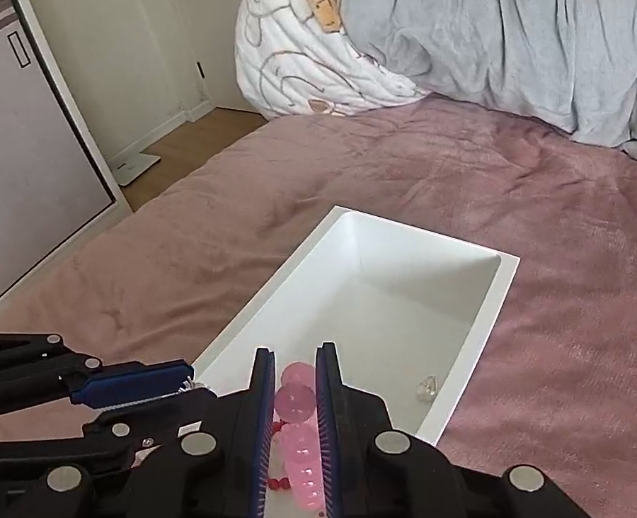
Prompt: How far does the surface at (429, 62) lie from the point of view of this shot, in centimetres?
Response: roughly 61.1 cm

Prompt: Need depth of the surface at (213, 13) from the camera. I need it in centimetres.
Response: roughly 185.0 cm

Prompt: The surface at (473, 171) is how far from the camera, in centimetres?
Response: roughly 56.3 cm

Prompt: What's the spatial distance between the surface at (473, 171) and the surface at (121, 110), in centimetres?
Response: roughly 205.4 cm

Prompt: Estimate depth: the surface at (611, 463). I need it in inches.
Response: roughly 9.9 in

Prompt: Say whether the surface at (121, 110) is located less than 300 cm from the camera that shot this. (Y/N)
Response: Y

